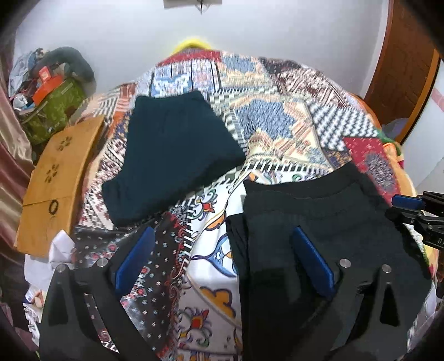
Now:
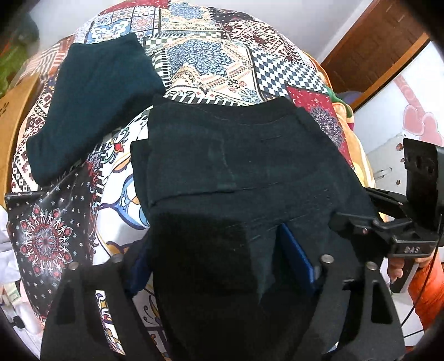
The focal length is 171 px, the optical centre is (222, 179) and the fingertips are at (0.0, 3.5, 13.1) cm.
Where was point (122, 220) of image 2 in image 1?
[216, 270]
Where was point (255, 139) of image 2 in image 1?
[329, 212]
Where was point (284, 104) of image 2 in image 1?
[349, 171]
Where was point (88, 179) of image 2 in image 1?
[173, 230]
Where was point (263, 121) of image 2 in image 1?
[334, 193]
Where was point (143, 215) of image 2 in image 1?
[236, 267]
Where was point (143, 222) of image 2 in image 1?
[235, 272]
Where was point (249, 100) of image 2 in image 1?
[315, 160]
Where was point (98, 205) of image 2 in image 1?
[186, 254]
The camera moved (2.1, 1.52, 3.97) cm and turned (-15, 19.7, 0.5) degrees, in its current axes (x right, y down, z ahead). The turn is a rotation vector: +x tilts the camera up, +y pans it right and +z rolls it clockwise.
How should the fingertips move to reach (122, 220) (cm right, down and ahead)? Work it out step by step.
Match in image 1: (216, 270)
Lens distortion: too large to triangulate
Estimated depth ≈ 11.3 cm
Right of the camera ≈ -7.7 cm
Down from the camera ≈ 3.1 cm
From the fingertips = (right, down, depth) − fingertips = (-7.7, 3.1, 11.3) − (0.0, 3.5, 13.1) = (-7.7, -0.4, -1.8) cm
Between the fingers? no
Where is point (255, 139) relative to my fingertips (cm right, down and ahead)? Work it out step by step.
Match in image 1: (329, 212)
Lens distortion: too large to triangulate
Estimated depth ≈ 14.7 cm
Right of the camera ≈ 2.9 cm
Down from the camera ≈ -3.6 cm
From the fingertips = (right, down, depth) − fingertips = (2.9, -3.6, 14.7) − (0.0, 3.5, 13.1) = (2.9, -7.1, 1.6) cm
Between the fingers? no
